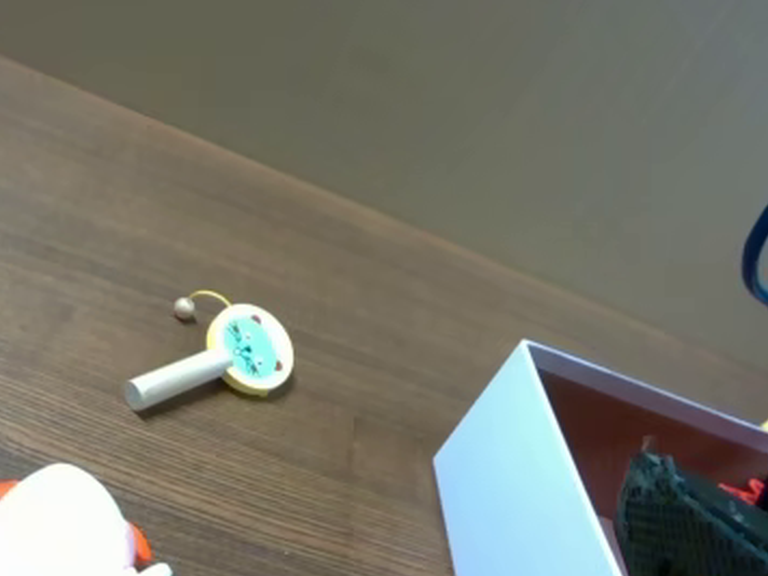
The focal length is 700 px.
Horizontally, the pink toy at (48, 551) is offset from the gripper to the left.
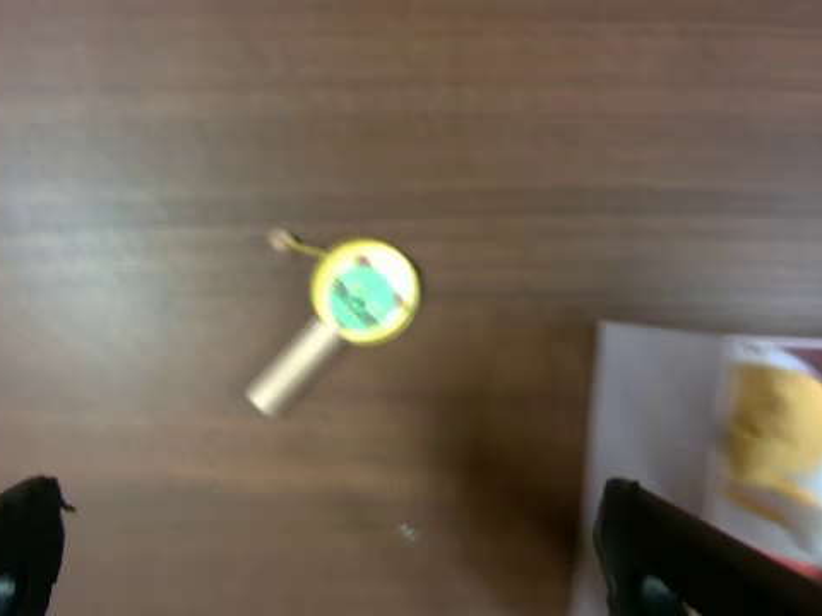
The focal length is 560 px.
Horizontally, the duck at (778, 435) is offset from the gripper to the right.
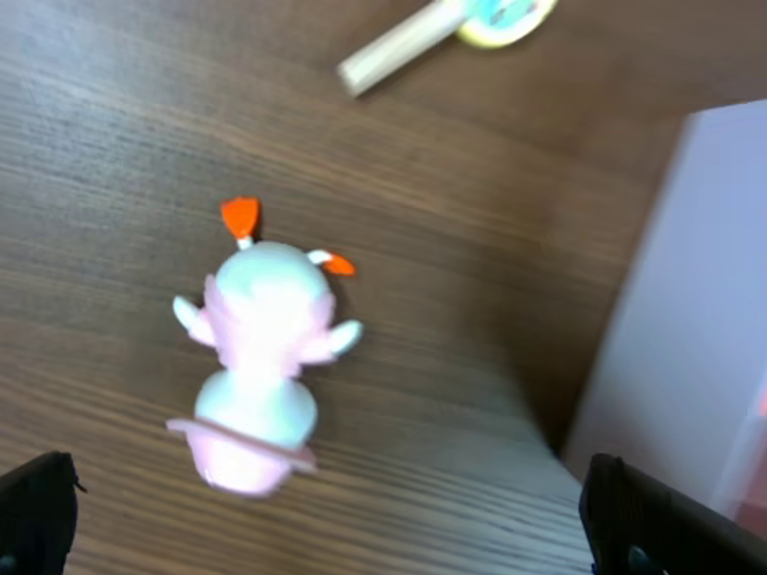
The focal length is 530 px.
Horizontally, the lollipop stick at (405, 41) is offset from the gripper to the right.
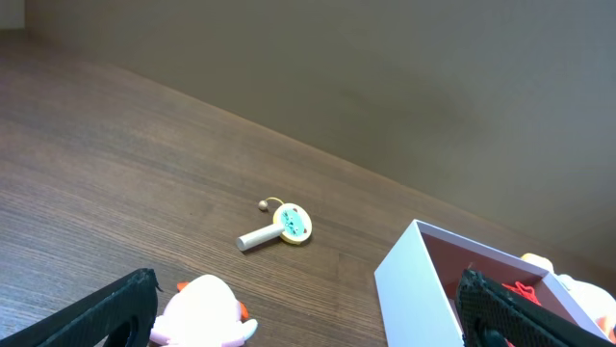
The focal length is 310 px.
Horizontally, the pink toy at (204, 308) is offset from the gripper to the left.
